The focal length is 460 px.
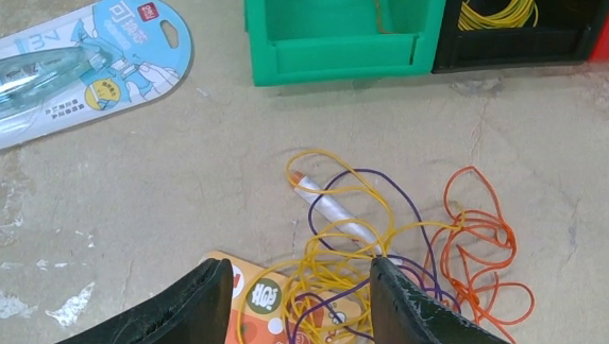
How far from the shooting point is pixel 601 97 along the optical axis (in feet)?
1.158

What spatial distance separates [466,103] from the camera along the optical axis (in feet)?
1.111

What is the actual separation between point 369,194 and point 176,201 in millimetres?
128

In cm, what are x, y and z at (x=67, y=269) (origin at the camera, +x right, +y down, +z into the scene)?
(-14.6, 6.0, 28.3)

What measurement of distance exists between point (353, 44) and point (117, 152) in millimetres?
167

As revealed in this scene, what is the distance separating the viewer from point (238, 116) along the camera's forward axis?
317mm

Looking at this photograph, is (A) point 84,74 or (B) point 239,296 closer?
(B) point 239,296

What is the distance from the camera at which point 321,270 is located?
293mm

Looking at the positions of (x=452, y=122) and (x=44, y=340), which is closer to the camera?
(x=44, y=340)

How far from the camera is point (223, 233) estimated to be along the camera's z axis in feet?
0.979

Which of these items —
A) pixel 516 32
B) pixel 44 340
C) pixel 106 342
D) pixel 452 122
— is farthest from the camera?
pixel 452 122

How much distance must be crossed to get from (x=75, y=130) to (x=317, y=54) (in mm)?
164

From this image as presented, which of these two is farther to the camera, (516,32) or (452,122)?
(452,122)

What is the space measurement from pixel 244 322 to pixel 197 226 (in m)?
0.068

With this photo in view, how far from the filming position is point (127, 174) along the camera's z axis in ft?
0.986

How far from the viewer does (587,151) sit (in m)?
0.341

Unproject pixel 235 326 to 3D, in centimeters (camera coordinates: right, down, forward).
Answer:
(-4.2, 9.4, 27.5)

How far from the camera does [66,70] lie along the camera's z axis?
296mm

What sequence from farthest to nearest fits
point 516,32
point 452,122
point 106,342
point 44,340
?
point 452,122
point 516,32
point 44,340
point 106,342

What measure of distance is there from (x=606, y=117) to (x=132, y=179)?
35.6 centimetres

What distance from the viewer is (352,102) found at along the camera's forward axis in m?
0.329

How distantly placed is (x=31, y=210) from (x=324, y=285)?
0.621 ft

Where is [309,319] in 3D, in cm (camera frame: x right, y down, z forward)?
(0.3, 9.1, 28.0)
